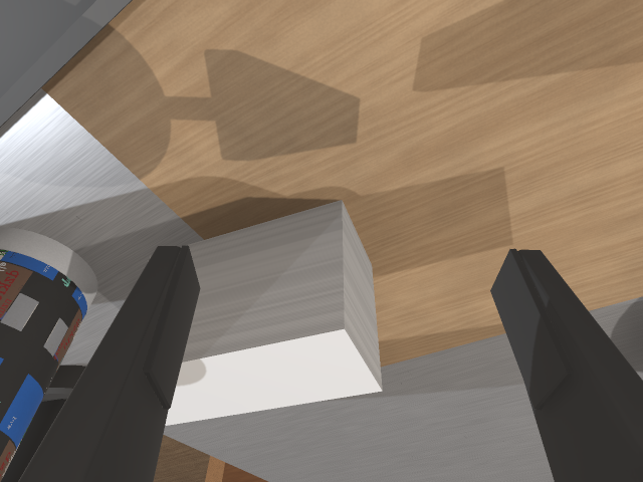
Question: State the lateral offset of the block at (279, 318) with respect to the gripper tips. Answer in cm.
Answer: 2.3 centimetres left.

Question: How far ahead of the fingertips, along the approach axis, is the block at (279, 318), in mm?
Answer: 17 millimetres.

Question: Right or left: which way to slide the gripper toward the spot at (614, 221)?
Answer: Right.

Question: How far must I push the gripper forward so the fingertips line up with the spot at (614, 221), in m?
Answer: 0.073 metres.

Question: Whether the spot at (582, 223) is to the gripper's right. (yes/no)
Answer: Yes.

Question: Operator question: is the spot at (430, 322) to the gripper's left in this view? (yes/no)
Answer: No.

